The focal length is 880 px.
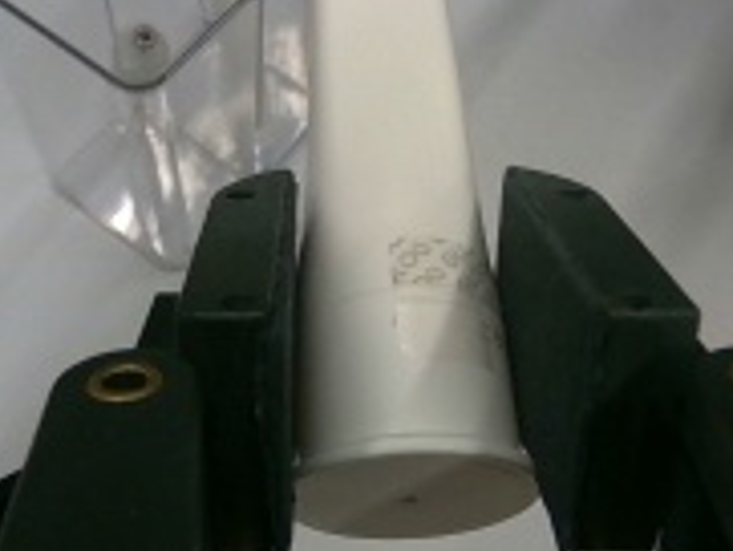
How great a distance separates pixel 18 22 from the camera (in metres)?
0.202

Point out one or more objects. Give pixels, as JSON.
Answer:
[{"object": "tube", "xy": [398, 224]}]

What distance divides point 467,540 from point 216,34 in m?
0.163

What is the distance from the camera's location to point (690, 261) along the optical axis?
1.025 ft

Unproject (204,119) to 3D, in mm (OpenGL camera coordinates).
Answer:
(-42, 41, -229)

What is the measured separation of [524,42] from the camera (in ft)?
1.129

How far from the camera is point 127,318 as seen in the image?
0.282m

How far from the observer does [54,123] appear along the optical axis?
24.3cm

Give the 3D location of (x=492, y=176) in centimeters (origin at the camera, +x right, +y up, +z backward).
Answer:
(4.5, 3.6, -31.8)

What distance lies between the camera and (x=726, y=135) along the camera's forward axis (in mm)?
336

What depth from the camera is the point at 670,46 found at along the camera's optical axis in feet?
1.151

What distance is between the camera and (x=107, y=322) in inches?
11.04
